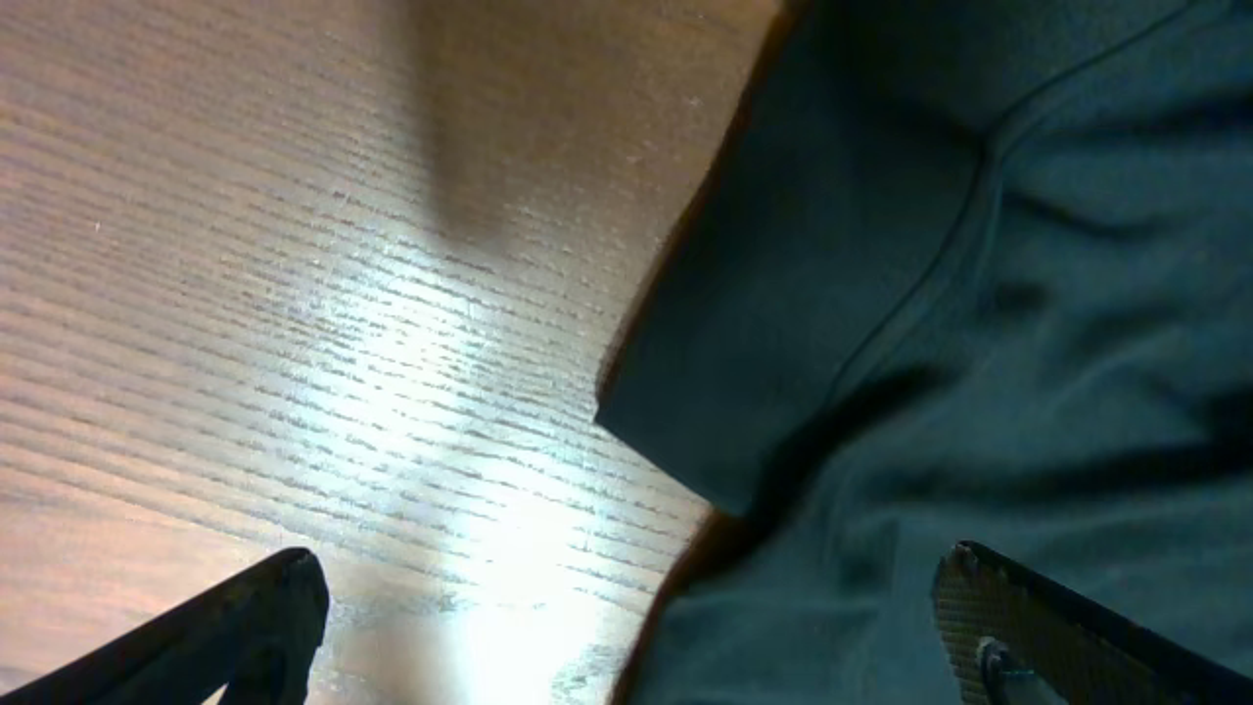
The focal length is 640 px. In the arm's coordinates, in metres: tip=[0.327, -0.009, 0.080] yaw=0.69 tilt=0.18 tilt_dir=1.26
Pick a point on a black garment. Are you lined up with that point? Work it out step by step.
Black garment: pixel (936, 361)
Where the gripper would land: (580, 359)
Offset right in the image ≈ 0.110 m
Offset up in the image ≈ -0.005 m
Image right, in the arm's axes = (cos(yaw), sin(yaw)) = (cos(0.69), sin(0.69)) = (0.771, 0.637)
Image up, in the arm's axes = (-sin(yaw), cos(yaw)) = (-0.637, 0.771)
Move = offset right * image right + offset up * image up = 0.110 * (0.771, 0.637) + (-0.005) * (-0.637, 0.771) = (0.088, 0.066) m
New position = tip + move = (0.327, -0.009) + (0.088, 0.066) = (0.415, 0.057) m
Distance to move = sqrt(0.088^2 + 0.066^2) = 0.110 m
Lined up (within 0.02 m)? 0.110 >= 0.02, so no
